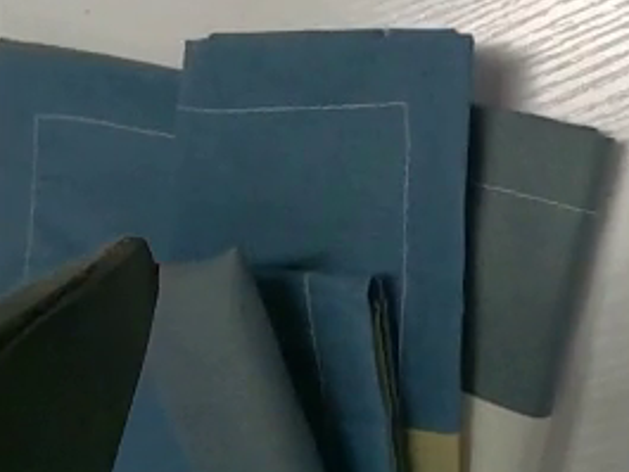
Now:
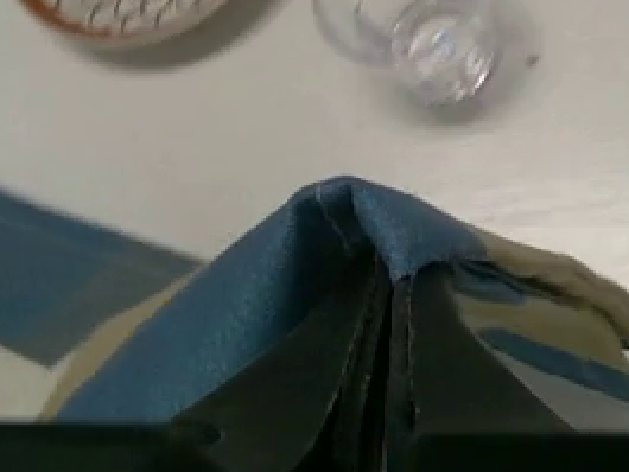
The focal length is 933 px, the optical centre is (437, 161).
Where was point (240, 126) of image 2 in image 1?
out of view
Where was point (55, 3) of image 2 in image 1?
out of view
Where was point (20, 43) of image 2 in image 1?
out of view
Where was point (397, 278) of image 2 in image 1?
on the gripper
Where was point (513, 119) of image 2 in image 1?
out of view
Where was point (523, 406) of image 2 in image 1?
on the gripper
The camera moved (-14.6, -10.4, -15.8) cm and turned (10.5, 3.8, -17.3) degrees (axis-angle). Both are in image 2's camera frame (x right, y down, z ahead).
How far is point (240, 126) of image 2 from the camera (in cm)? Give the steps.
In image 1: out of view, so can't triangulate
Estimated depth: about 54.5 cm
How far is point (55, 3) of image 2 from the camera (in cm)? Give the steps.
In image 1: out of view, so can't triangulate
Estimated depth: about 57.8 cm
